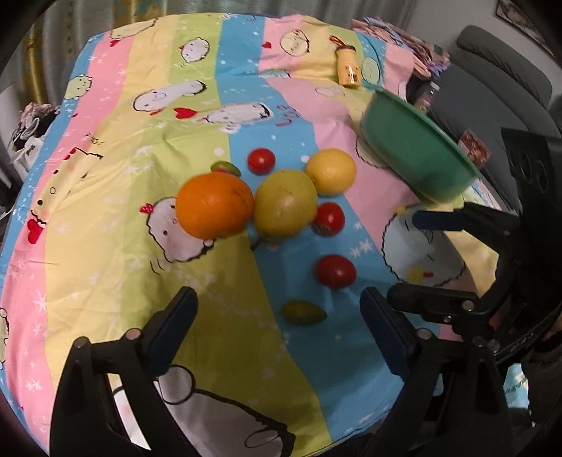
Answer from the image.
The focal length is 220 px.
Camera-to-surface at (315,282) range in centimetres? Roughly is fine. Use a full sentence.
Looking through the camera, the surface at (315,282) is about 17 centimetres away.
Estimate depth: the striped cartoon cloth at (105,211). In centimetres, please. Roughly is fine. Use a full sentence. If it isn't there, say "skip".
The depth of the striped cartoon cloth at (105,211) is 16 centimetres.
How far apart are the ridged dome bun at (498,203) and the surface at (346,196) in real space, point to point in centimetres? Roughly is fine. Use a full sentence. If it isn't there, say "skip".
skip
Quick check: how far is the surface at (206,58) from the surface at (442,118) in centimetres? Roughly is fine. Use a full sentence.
The 3D distance between the surface at (206,58) and the surface at (442,118) comes to 84 centimetres.
